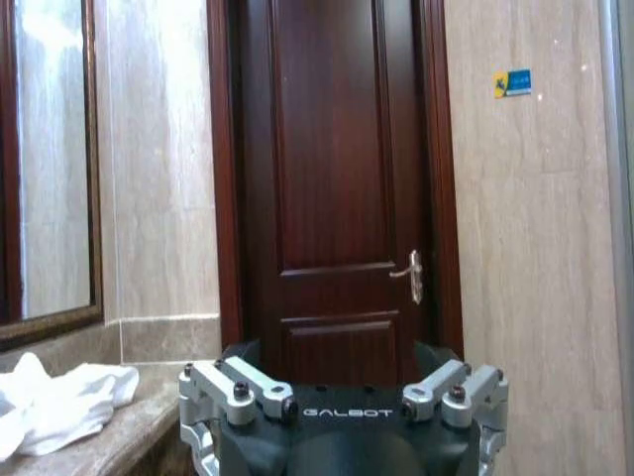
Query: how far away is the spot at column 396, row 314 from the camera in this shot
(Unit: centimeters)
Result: 117
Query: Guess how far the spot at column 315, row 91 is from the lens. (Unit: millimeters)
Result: 1197
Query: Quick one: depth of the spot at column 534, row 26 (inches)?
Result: 42
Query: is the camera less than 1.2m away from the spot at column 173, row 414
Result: Yes
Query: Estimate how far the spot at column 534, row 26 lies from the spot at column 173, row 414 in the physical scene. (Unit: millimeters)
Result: 1406
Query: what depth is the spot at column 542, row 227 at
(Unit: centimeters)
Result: 105
